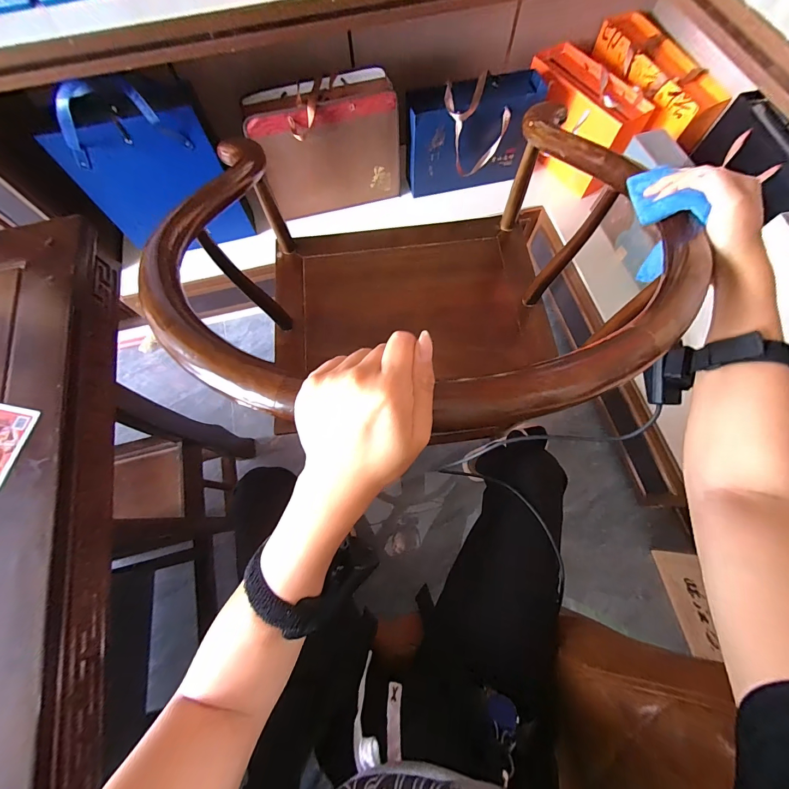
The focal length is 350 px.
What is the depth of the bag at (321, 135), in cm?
98.0
